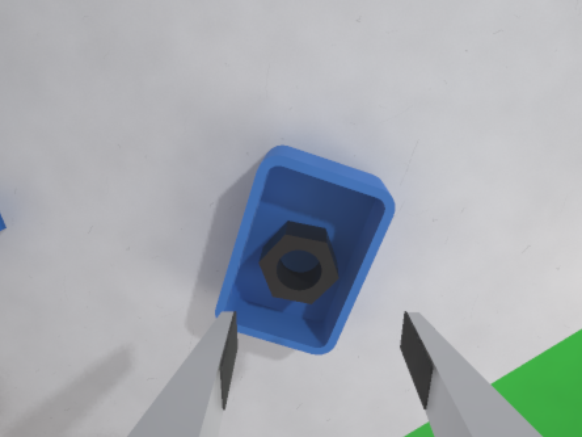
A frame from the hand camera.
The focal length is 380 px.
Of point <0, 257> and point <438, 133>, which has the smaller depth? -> point <438, 133>
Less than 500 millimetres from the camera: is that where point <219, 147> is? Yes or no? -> yes
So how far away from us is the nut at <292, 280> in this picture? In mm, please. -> 218 millimetres
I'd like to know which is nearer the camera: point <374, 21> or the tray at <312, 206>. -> point <374, 21>
